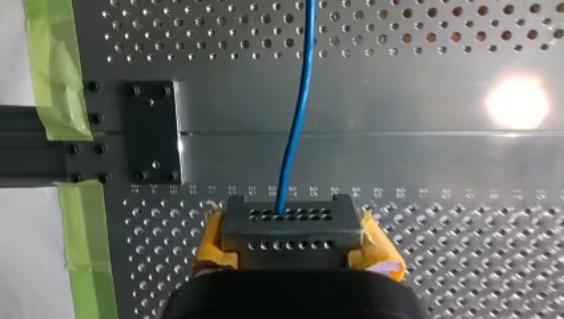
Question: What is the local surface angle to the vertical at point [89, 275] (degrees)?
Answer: 90

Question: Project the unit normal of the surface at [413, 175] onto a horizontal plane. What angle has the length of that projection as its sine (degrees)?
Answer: 0

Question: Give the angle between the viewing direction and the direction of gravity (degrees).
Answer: 13

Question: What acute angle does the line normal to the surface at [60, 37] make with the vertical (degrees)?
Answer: 3

